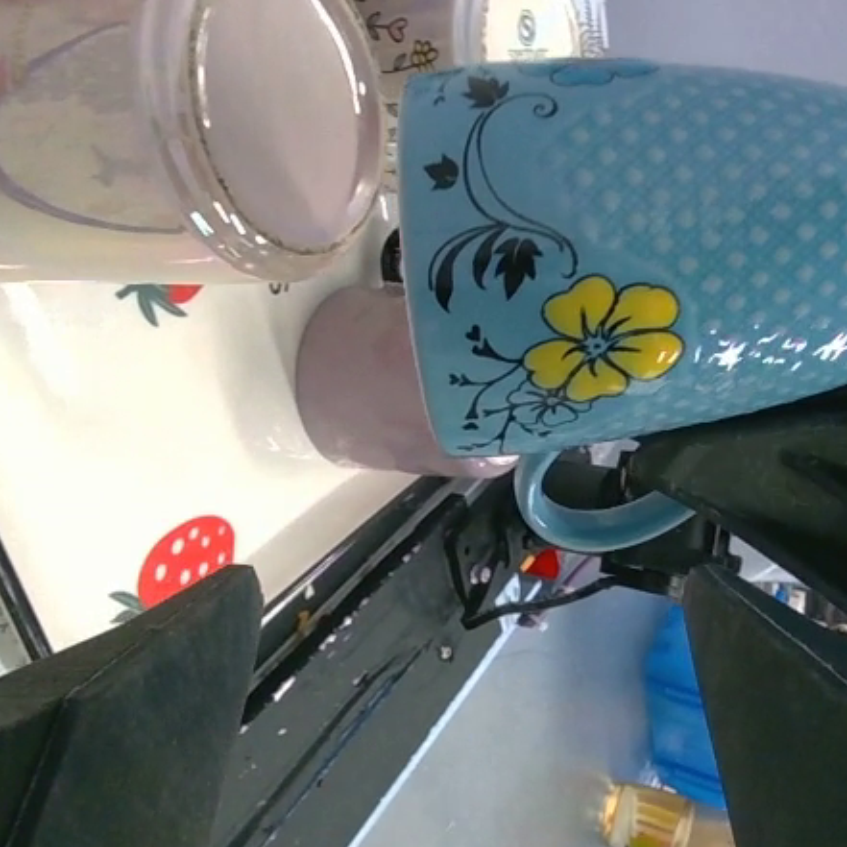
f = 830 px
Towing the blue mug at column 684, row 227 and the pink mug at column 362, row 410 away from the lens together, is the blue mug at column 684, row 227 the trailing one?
yes
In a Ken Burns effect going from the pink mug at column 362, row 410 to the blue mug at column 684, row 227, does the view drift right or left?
right
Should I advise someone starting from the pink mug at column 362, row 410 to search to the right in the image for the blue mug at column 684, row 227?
yes
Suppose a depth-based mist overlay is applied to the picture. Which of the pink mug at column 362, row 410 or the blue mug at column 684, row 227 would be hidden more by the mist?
the pink mug
